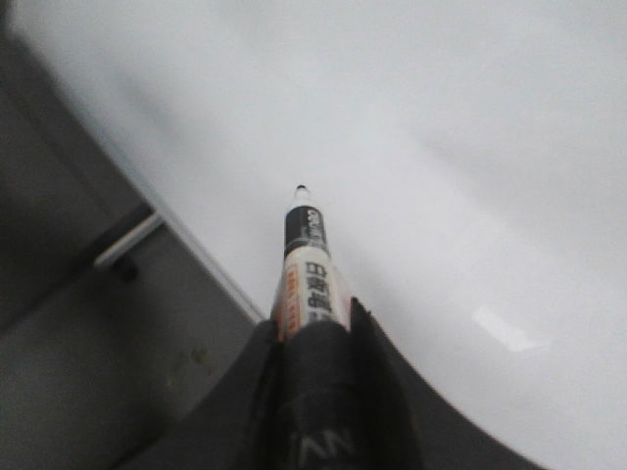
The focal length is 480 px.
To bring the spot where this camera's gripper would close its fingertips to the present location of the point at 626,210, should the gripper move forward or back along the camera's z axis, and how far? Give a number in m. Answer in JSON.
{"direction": "forward", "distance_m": 0.115}

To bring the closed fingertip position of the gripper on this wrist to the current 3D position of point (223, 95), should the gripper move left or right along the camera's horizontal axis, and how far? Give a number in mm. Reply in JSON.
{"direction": "left", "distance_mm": 77}

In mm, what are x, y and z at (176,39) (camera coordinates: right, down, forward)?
(-119, -164, 433)

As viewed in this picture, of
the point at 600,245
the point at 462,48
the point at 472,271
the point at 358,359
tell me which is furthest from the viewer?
the point at 472,271

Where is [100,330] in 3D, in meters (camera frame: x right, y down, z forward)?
(-0.517, 0.262, 1.196)

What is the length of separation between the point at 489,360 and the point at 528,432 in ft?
0.16

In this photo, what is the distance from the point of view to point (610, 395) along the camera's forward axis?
0.26 metres

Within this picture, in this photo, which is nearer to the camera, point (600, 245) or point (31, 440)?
point (600, 245)

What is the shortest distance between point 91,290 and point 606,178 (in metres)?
1.25

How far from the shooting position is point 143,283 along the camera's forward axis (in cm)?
125.1

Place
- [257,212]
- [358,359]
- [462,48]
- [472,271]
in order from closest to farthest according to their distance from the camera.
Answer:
[358,359], [462,48], [472,271], [257,212]

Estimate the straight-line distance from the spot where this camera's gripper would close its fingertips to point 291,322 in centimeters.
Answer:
1.1

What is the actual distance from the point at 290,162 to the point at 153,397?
922mm

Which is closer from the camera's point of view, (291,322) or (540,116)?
(291,322)

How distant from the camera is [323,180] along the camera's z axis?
1.180 ft

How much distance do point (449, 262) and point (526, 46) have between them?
0.431 feet

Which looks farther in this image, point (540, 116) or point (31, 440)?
point (31, 440)

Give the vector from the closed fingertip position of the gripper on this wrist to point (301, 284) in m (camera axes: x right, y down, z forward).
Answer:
(-0.005, -0.016, 0.012)

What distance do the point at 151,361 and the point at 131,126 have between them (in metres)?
0.78

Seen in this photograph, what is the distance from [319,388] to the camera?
8.2 centimetres

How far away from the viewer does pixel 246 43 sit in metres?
0.38

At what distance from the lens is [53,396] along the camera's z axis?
3.668ft

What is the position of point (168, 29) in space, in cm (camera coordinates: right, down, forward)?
(-12.7, -17.4, 43.7)

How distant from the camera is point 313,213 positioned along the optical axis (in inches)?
6.40

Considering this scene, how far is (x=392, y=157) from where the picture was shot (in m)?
0.31

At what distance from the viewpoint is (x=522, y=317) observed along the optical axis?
28.3 centimetres

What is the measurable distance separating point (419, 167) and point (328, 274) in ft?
0.61
